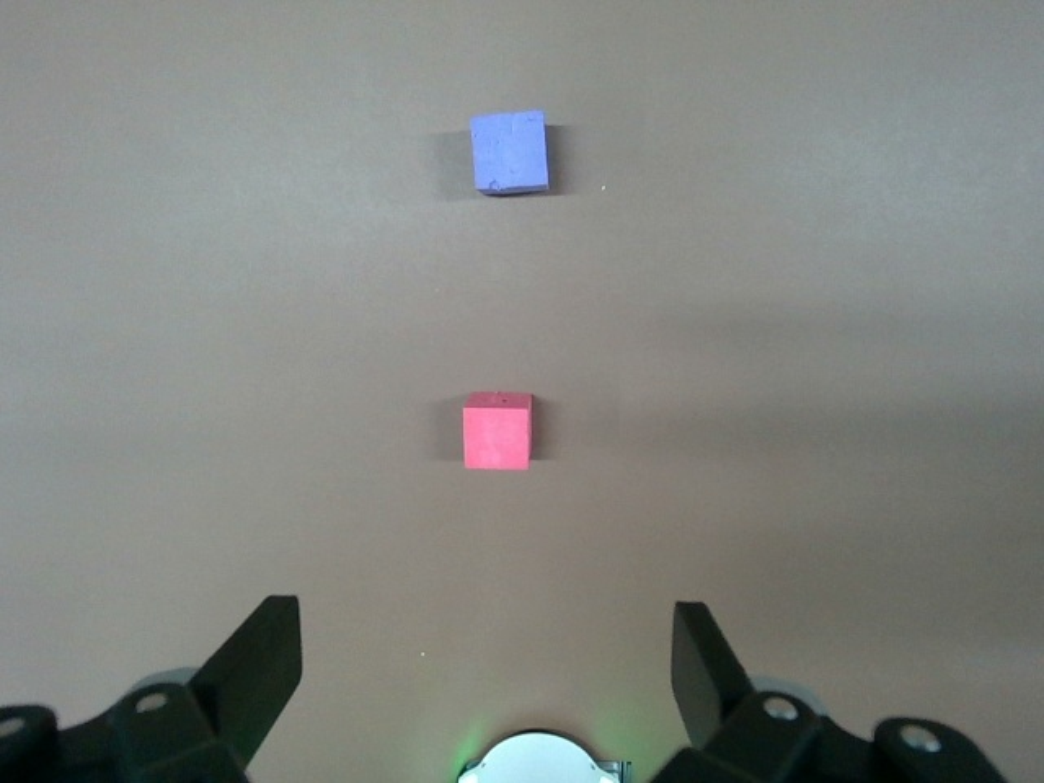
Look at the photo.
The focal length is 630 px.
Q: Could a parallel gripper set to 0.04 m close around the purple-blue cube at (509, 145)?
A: Nope.
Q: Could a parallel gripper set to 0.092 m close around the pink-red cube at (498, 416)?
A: Yep.
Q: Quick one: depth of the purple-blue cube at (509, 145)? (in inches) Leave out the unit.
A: 20.5
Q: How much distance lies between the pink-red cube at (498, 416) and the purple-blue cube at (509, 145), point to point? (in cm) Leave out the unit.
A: 23.2
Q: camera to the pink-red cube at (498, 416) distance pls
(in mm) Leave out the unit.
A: 576
